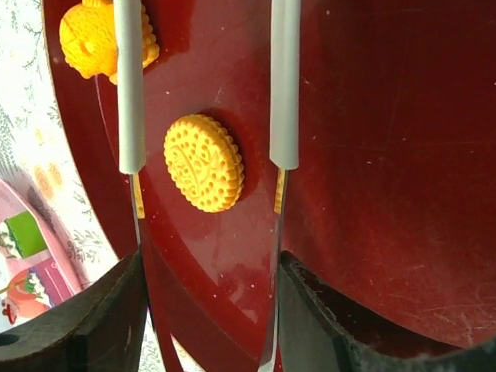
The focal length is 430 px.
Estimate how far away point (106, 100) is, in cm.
26.9
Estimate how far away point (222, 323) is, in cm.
27.0
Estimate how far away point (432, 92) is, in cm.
12.8
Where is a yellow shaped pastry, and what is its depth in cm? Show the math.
Position in the image: (199, 148)
Edges: (180, 118), (229, 207)
Size in the image = √((229 - 180)² + (207 - 118)²) = 102 px
True size ≈ 4.7 cm
Depth = focal length · true size / size in the image = 430 · 4.7 / 102 = 19.8 cm
